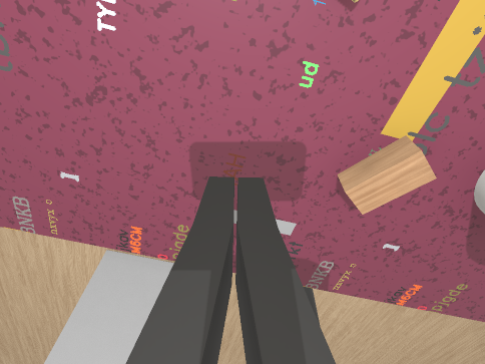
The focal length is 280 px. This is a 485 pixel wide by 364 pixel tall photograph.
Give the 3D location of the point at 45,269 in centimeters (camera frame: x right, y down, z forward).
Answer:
(-129.5, 57.2, 183.2)

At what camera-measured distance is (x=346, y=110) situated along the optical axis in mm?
193

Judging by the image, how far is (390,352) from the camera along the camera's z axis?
2304 millimetres

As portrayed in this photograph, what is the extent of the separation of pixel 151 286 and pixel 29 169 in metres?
1.522

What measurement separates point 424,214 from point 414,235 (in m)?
0.024

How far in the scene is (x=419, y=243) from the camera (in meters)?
0.264

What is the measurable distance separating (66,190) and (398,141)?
0.881 feet

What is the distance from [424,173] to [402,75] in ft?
0.219

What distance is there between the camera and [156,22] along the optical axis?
16.6 centimetres

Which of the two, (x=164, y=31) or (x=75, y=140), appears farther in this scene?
(x=75, y=140)

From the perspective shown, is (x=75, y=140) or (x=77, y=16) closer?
(x=77, y=16)

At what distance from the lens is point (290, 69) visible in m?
0.179

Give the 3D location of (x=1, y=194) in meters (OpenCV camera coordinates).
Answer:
(-0.214, 0.011, 0.245)

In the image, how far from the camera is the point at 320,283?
30.3cm

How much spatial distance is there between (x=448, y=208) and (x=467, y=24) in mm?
144

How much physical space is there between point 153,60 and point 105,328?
153.8 centimetres

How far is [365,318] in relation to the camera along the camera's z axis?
203.4 centimetres

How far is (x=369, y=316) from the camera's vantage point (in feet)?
6.620

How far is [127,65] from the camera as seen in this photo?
0.591 feet

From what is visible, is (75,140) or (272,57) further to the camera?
(75,140)

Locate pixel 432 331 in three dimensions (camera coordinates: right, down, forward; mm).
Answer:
(1393, 1095, 2102)
